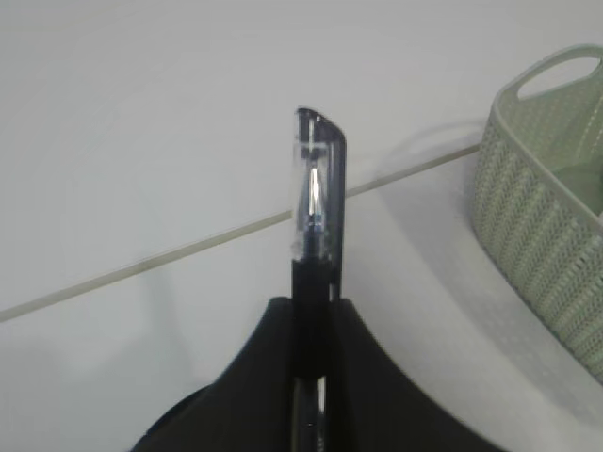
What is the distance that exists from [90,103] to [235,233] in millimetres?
178

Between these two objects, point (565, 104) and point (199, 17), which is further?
point (199, 17)

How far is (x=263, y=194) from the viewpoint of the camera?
12.48 inches

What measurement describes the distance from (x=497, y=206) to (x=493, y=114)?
0.168ft

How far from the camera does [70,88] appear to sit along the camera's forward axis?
1.260 feet

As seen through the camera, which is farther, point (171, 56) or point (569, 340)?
point (171, 56)

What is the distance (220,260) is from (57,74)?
240mm

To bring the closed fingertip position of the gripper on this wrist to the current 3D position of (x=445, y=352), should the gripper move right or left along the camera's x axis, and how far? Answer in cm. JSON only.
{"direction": "right", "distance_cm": 7.4}

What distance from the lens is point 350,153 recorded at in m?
0.345

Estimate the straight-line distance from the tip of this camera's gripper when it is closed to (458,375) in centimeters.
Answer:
15.3

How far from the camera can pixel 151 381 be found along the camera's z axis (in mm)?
235

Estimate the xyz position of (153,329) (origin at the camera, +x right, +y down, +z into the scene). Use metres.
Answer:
(-0.081, 0.064, 0.253)

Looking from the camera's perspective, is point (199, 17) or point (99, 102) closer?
point (99, 102)

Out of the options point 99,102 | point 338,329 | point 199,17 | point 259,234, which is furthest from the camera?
point 199,17

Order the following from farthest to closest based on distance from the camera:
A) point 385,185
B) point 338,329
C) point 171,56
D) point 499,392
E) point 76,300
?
1. point 171,56
2. point 385,185
3. point 76,300
4. point 499,392
5. point 338,329

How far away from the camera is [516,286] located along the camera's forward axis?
0.268 meters

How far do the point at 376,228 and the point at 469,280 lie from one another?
64 mm

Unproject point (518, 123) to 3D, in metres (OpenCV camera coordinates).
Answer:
(0.132, -0.053, 0.285)

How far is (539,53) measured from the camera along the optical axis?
1.431ft

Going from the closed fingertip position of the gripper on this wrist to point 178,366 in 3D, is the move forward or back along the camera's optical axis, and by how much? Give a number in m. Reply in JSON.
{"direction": "forward", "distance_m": 0.119}

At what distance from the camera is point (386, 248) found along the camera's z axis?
11.49 inches

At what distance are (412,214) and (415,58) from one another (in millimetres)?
187

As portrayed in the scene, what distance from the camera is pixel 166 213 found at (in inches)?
11.96

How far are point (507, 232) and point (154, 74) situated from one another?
1.009 feet

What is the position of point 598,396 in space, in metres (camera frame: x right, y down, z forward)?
(0.150, 0.094, 0.235)

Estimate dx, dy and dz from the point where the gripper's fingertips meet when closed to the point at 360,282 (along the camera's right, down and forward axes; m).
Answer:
(0.033, 0.011, 0.155)

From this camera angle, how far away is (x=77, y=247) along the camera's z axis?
0.285 meters
